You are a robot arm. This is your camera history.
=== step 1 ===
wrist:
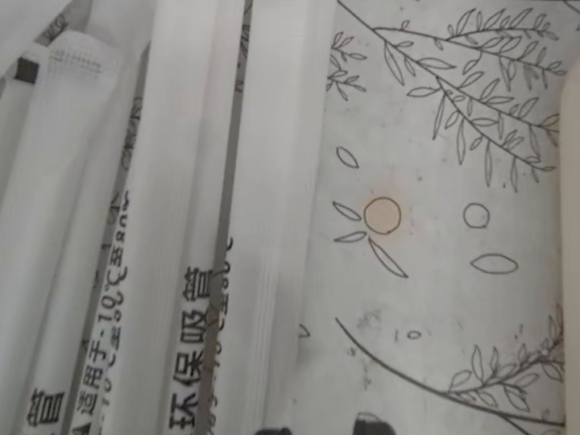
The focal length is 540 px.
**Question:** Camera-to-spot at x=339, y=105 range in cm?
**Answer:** Approximately 11.9 centimetres.

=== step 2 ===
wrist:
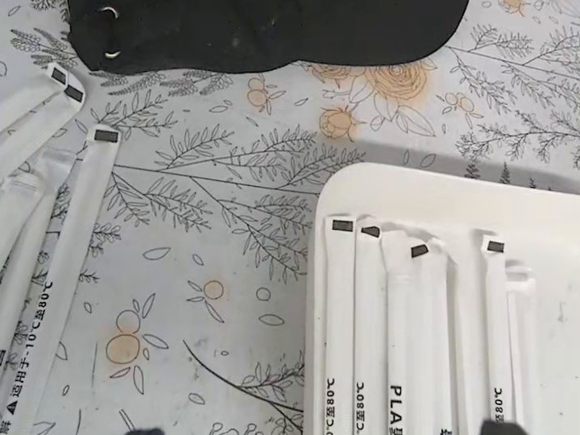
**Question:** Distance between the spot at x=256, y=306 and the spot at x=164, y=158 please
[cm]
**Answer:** It comes to 7.7 centimetres.

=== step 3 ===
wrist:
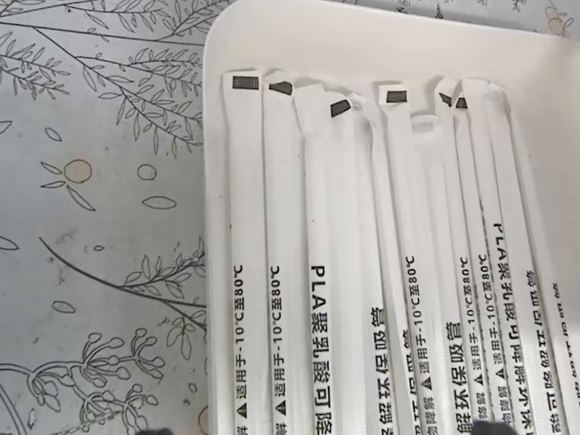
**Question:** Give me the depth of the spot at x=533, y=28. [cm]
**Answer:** I'd estimate 27.3 centimetres.

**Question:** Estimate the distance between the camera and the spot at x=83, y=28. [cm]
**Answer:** About 19.2 centimetres from the camera.

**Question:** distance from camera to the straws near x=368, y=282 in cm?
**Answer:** About 20.5 centimetres.

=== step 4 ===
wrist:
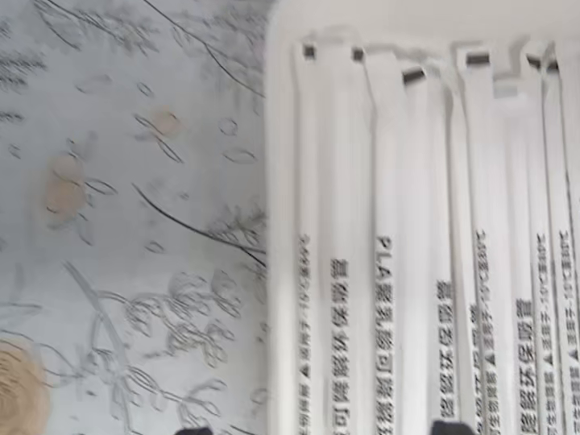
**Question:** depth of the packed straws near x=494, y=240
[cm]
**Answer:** Approximately 20.6 centimetres.

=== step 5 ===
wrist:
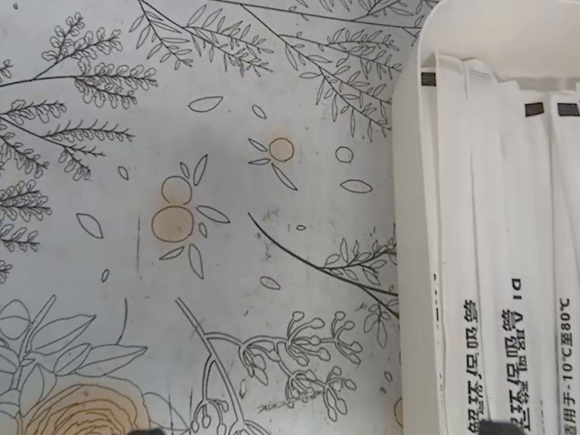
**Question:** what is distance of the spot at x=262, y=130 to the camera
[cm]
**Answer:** Somewhere near 18.2 centimetres.

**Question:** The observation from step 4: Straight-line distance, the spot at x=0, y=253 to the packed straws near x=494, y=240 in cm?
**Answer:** My estimate is 17.4 centimetres.

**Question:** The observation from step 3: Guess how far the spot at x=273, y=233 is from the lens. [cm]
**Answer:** The spot at x=273, y=233 sits about 19.6 centimetres away.

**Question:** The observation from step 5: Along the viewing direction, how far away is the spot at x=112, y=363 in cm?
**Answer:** 16.4 centimetres.

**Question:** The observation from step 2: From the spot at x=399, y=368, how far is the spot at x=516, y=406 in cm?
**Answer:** I'd say 6.0 centimetres.

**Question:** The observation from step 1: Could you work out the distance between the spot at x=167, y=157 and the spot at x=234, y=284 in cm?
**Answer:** Looks like 2.8 centimetres.

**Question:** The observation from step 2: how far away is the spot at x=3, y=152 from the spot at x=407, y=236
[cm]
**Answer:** The distance is about 18.5 centimetres.

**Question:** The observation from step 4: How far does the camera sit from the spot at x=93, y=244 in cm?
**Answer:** Its depth is about 19.1 centimetres.

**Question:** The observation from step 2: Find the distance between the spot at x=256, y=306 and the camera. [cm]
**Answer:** Maybe 24.9 centimetres.

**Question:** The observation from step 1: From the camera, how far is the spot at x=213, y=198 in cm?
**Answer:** I'd estimate 11.5 centimetres.

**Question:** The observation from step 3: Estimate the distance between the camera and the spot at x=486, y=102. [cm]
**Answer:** Approximately 24.0 centimetres.

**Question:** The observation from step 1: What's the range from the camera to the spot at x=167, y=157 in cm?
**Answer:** That's 11.3 centimetres.

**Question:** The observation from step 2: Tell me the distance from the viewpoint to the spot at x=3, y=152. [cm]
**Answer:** Approximately 23.8 centimetres.

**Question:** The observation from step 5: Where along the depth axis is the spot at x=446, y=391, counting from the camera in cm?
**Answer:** It's roughly 17.6 centimetres from the lens.

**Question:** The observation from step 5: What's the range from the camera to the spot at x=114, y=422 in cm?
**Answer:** The depth is 16.2 centimetres.

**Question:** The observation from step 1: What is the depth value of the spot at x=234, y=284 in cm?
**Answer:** The depth is 11.7 centimetres.

